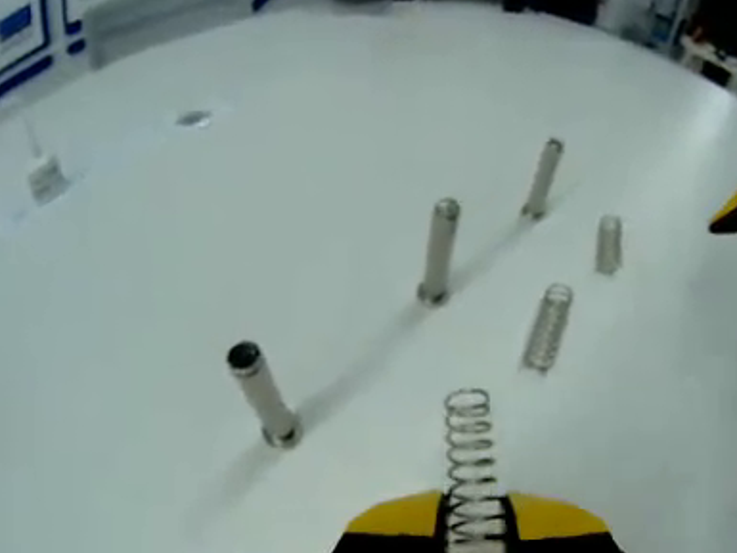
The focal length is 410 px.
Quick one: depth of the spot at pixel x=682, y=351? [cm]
18.2 centimeters

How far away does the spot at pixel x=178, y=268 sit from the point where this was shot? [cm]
23.1 centimeters

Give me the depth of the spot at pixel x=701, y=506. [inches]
4.6 inches

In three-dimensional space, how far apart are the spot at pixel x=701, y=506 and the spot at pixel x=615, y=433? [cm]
6.1 centimeters

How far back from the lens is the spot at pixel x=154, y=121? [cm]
39.5 centimeters

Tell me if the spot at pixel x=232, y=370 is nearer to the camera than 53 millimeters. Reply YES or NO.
NO

